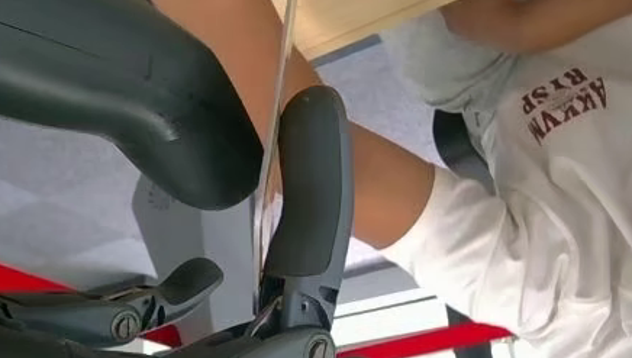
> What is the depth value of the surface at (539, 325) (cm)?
It's about 56.5 centimeters away.
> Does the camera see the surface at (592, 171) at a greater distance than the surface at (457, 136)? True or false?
false
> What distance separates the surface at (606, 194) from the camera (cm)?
Around 56.3 centimeters.
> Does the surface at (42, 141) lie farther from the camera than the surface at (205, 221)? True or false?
true
